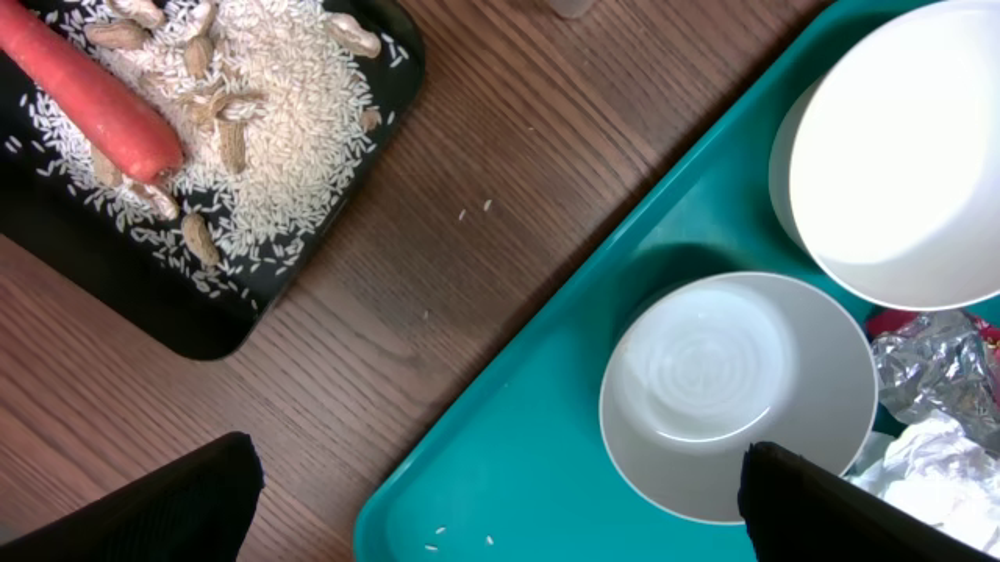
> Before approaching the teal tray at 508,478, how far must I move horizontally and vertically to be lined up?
Move the gripper 0.2in to the right and 6.1in down.
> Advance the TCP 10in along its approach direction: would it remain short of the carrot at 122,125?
No.
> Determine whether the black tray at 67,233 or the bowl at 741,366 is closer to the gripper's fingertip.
It's the bowl.
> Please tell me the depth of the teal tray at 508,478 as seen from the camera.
11.3in, roughly.
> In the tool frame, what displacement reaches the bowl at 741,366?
The hand-frame displacement from the fingertips to the bowl at 741,366 is 4.9in to the right, 3.2in down and 5.7in forward.
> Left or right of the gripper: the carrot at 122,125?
The carrot at 122,125? left.
